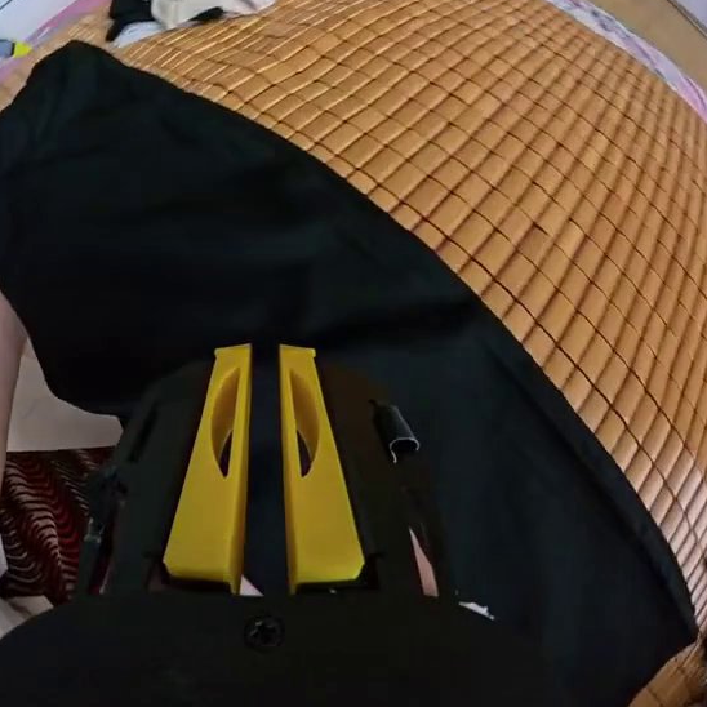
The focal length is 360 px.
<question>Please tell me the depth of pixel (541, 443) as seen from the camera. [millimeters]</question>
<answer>263 mm</answer>
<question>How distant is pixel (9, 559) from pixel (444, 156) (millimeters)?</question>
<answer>625 mm</answer>
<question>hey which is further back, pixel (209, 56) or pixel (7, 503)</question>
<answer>pixel (209, 56)</answer>
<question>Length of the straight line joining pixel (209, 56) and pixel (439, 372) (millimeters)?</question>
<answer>471 mm</answer>
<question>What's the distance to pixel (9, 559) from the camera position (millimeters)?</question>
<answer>233 mm</answer>
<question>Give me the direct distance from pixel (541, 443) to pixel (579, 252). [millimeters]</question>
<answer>180 mm</answer>
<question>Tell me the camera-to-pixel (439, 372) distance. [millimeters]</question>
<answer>262 mm</answer>
